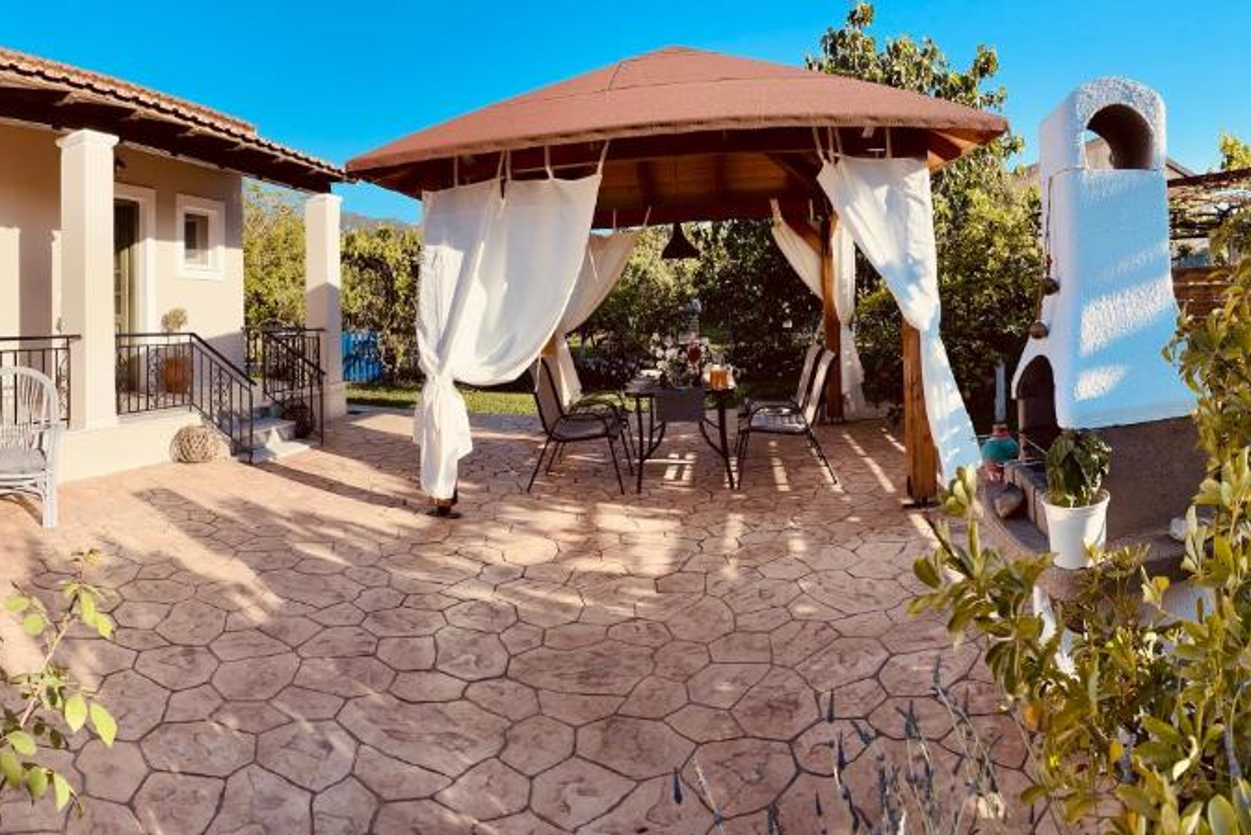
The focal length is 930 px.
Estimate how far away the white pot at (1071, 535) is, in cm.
342.0
